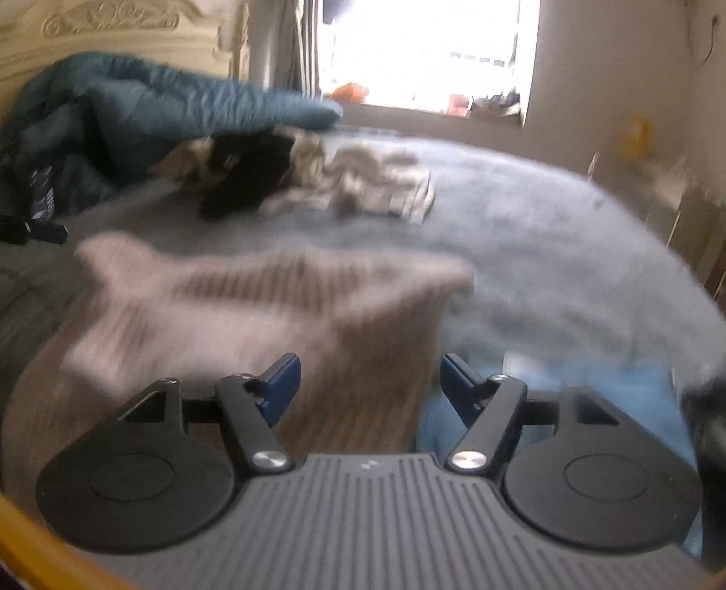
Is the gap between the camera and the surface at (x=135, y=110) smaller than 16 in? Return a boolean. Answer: false
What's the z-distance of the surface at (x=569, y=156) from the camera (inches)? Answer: Somewhere near 72.6 in.
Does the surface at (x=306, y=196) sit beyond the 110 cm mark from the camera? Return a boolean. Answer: false
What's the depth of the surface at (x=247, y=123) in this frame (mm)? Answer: Looks like 1040 mm.
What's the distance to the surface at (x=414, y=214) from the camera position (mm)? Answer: Somewhere near 640 mm.
